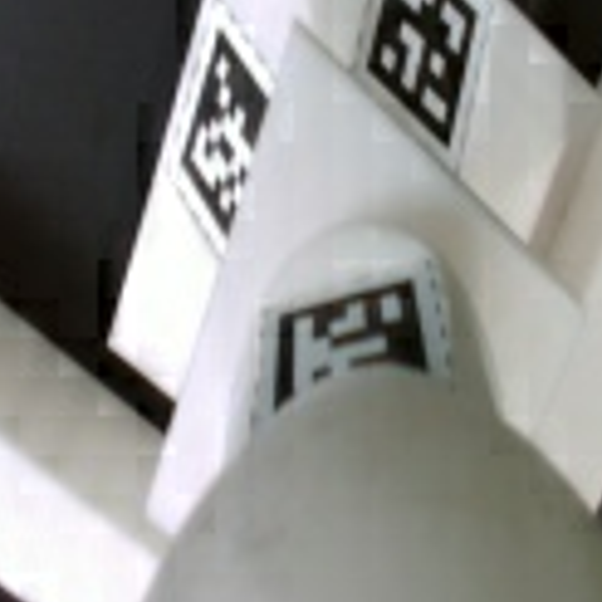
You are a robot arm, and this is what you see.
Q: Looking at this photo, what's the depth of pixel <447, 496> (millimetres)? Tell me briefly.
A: In camera coordinates, pixel <447, 496> has a depth of 63 millimetres.
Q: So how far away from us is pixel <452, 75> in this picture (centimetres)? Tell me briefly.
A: Pixel <452, 75> appears at a camera distance of 17.0 centimetres.
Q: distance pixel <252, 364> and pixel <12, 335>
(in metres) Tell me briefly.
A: Taking depth into account, pixel <252, 364> and pixel <12, 335> are 0.110 metres apart.
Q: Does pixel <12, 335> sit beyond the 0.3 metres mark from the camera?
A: No
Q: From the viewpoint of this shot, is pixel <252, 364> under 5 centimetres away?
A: No
